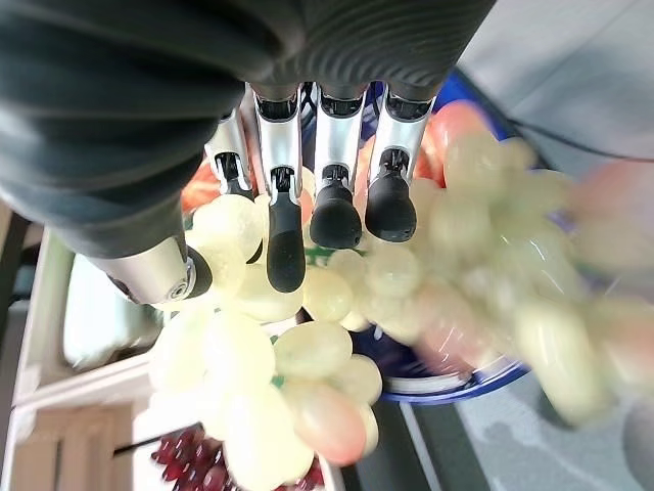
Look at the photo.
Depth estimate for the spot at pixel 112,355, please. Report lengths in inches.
18.6 inches
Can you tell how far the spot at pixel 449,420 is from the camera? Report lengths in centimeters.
70.6 centimeters
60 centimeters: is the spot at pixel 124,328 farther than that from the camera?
nope
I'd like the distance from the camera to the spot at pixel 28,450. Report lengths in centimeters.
38.5 centimeters
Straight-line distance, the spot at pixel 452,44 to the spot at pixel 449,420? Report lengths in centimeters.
79.0 centimeters
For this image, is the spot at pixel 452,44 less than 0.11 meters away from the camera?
yep
